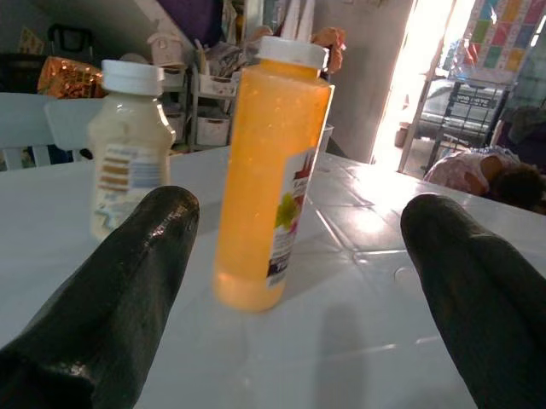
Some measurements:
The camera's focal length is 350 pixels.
- depth of the bottle near (270, 169)
[A] 35cm
[B] 19cm
- [B] 19cm
- I'm wondering how far the point at (284, 354) is from the bottle near (270, 169).
[A] 11cm
[B] 16cm
- [A] 11cm
- Out of the point at (483, 239) and the point at (262, 277), which one is the farther away?
[A] the point at (262, 277)
[B] the point at (483, 239)
- [A] the point at (262, 277)
- If you measured straight from the point at (359, 337) to the point at (164, 149) with a ruler, what would you get?
[A] 19cm
[B] 34cm
[C] 10cm
- [A] 19cm
- Could you work out the distance between the point at (469, 290) and the point at (262, 277)?
[A] 6cm
[B] 4cm
[C] 16cm
[D] 10cm
- [C] 16cm
- Assess if the point at (322, 242) is at a larger distance from the camera than the point at (164, 149).
[A] Yes
[B] No
- [A] Yes
